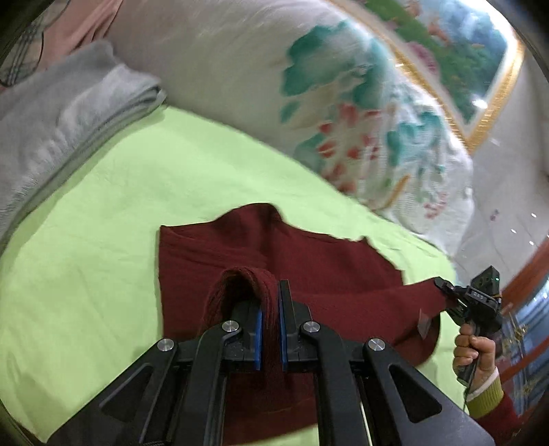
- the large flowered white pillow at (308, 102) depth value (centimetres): 35.5
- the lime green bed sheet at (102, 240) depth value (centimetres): 17.7
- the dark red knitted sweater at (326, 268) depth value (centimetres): 30.4
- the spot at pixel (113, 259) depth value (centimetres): 17.4
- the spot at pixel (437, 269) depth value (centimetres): 60.7
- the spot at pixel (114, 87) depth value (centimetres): 21.0
